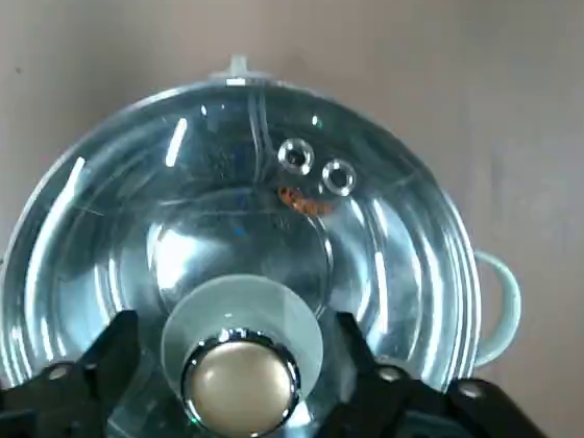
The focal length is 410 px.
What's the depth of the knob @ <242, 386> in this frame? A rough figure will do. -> I'd estimate 6 inches.
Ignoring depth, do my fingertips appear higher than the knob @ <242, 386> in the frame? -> Yes.
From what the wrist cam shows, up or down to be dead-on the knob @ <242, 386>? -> Down from the camera's view.
